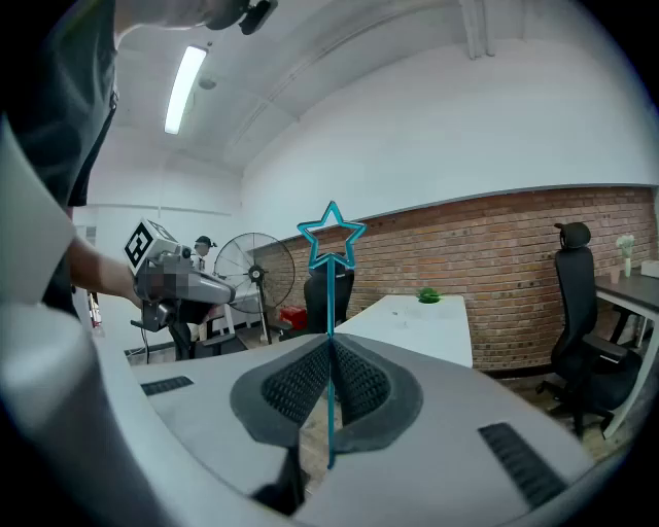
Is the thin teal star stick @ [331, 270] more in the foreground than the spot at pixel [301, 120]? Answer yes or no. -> Yes.
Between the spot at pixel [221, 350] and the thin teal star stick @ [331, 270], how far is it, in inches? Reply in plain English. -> Estimated: 58.7 inches.
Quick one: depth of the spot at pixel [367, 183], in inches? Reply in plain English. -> Around 48.7 inches.
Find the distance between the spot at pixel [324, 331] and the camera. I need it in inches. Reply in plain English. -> The depth is 44.9 inches.
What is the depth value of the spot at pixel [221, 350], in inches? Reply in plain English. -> Depth: 41.0 inches.
